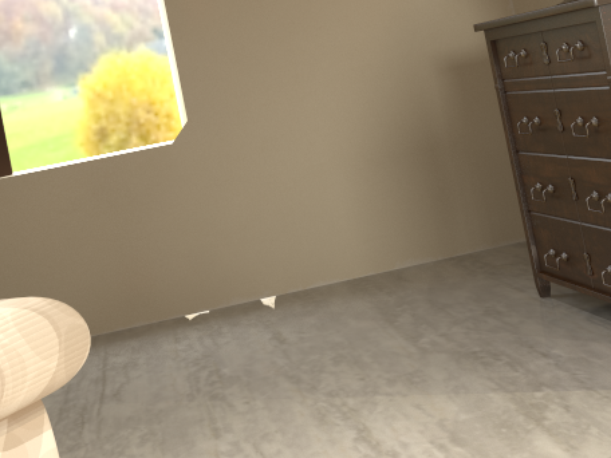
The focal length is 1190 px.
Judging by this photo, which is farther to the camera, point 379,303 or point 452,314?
point 379,303

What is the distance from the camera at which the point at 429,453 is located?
7.87ft

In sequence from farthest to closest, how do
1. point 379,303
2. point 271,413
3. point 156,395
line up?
point 379,303 > point 156,395 > point 271,413

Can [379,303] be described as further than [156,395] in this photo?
Yes

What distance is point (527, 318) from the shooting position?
3324 millimetres

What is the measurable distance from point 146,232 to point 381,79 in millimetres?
1016

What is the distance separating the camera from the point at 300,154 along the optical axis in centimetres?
431

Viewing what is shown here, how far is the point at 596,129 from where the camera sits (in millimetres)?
2893

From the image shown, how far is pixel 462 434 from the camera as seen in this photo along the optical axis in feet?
8.11

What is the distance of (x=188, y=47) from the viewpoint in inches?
165

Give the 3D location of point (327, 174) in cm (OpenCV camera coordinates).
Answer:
(8, -20, 433)

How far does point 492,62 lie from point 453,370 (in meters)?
0.97

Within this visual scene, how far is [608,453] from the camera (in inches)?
87.7

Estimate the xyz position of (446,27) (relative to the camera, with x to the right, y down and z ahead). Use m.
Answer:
(0.52, -0.74, 4.37)

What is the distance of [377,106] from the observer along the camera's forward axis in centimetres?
434

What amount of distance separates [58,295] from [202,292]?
511 millimetres

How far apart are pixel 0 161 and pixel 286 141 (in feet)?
3.39

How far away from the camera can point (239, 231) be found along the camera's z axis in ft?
14.1

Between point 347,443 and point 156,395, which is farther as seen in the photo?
point 156,395

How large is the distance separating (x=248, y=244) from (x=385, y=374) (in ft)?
4.50

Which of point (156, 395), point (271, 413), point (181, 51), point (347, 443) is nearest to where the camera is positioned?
point (347, 443)

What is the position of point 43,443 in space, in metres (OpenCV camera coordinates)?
(-0.34, 0.27, 1.55)

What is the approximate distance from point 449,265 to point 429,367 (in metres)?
1.31
